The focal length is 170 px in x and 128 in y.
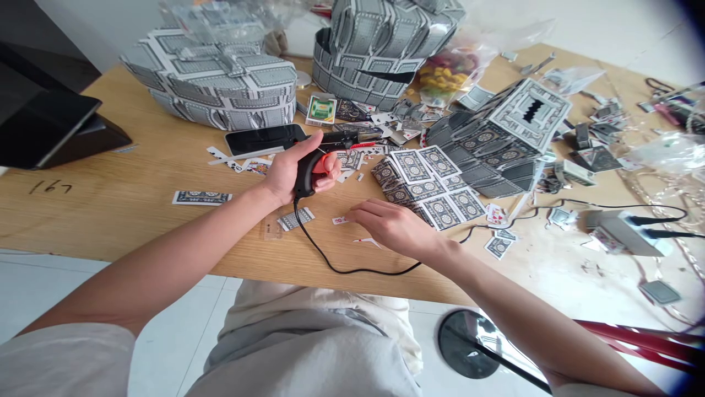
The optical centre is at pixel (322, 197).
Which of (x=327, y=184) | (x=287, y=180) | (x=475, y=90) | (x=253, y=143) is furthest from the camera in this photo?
(x=475, y=90)

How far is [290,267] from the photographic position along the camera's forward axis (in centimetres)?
27.2

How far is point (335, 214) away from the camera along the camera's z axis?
0.311m

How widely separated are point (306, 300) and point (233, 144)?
461mm

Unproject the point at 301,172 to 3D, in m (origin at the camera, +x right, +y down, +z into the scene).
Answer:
(-0.028, -0.046, 0.235)

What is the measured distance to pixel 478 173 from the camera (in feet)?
1.150

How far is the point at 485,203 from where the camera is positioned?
0.383 m

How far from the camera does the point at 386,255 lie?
0.302 metres

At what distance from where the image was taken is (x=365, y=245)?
0.988ft

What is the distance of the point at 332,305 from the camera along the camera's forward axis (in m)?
0.345

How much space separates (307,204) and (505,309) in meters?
0.314

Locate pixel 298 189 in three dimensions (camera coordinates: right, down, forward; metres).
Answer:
(-0.032, -0.015, 0.242)

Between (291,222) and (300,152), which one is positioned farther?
(291,222)

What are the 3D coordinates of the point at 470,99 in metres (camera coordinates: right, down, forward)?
(0.416, -0.363, 0.483)

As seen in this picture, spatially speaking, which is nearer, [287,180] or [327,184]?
[287,180]

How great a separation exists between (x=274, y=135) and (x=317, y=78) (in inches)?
8.02

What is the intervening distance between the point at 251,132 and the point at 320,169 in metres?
0.224

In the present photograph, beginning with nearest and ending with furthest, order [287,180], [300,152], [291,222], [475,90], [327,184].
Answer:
1. [300,152]
2. [287,180]
3. [327,184]
4. [291,222]
5. [475,90]

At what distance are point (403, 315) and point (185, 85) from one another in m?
0.710

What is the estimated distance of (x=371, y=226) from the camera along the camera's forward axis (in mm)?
233

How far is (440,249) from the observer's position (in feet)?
0.727

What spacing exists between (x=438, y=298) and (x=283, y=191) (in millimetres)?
348

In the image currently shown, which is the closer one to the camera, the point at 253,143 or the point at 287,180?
the point at 287,180
